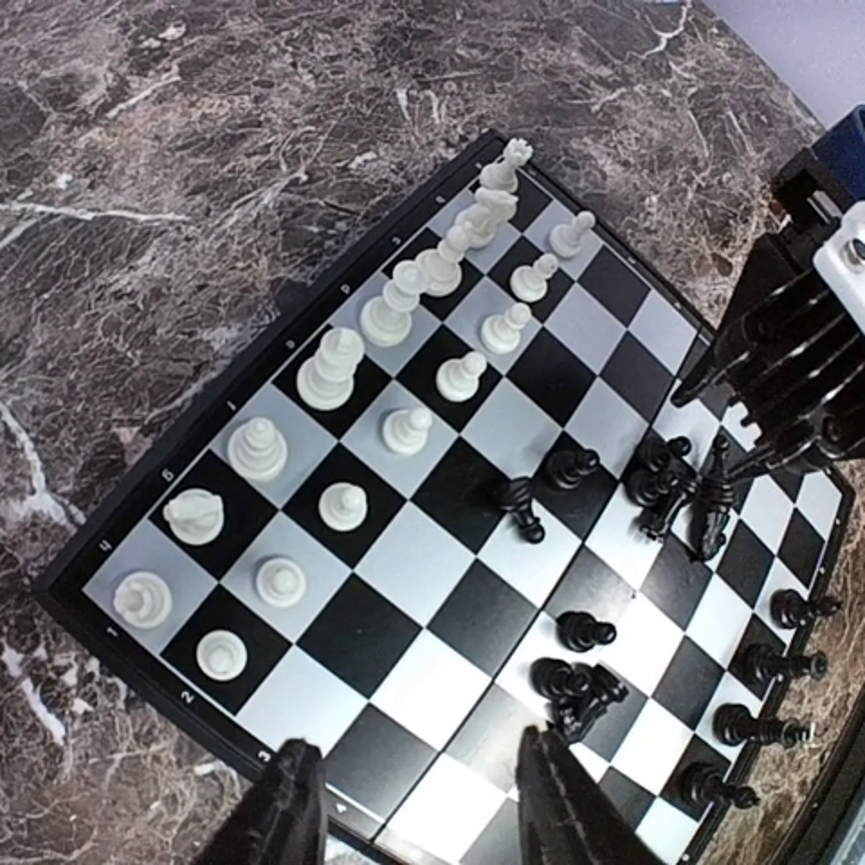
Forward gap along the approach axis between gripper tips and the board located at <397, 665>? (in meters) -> About 0.088 meters, forward only.
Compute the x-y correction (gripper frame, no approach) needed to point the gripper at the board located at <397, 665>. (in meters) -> To center the board located at <397, 665> on the tool axis, the gripper moves 0.007 meters to the left and 0.065 meters down.
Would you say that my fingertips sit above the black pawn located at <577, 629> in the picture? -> No.
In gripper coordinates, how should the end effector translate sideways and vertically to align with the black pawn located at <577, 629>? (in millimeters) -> You'd move 59 millimeters to the right and 64 millimeters down.
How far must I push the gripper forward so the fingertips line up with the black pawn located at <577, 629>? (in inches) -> 4.1 inches or so.
